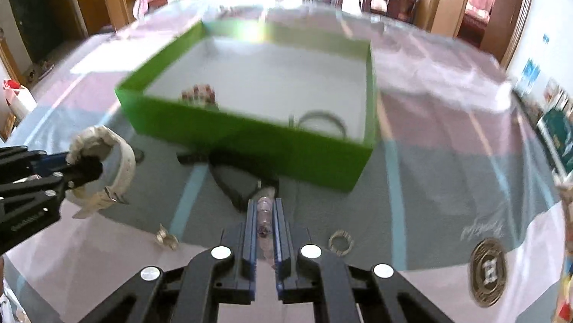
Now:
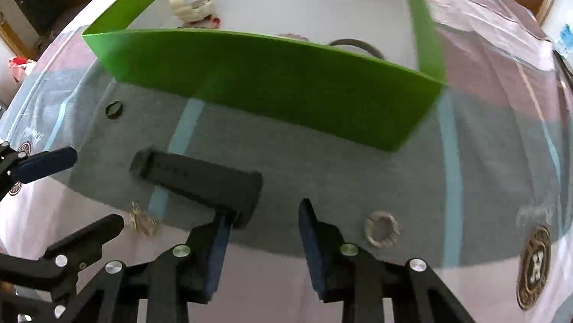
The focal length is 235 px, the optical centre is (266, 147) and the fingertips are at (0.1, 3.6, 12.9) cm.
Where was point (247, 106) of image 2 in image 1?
[239, 160]
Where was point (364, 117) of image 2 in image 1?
[322, 168]
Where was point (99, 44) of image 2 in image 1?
[126, 101]
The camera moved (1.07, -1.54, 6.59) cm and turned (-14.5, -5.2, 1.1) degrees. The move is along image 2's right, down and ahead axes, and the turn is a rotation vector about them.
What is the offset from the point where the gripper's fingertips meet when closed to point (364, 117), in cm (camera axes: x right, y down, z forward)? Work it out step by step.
In image 1: (322, 168)
Lens distortion: too large to triangulate
Depth: about 12.5 cm
Right of the camera: about 5.6 cm
Down from the camera: about -1.7 cm
From the fingertips = (right, down, depth) - fingertips = (5.6, -1.7, 12.5) - (0.1, 3.6, 12.9) = (5.5, -5.3, -0.4) cm
Between the fingers? no
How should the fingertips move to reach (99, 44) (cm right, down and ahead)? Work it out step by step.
In image 1: (126, 101)
Lens distortion: too large to triangulate
Depth: about 15.1 cm
Right of the camera: about -14.5 cm
Down from the camera: about -8.9 cm
From the fingertips = (right, down, depth) - fingertips = (-14.5, -8.9, 15.1) - (0.1, 3.6, 12.9) = (-14.6, -12.5, 2.2) cm
Between the fingers? no
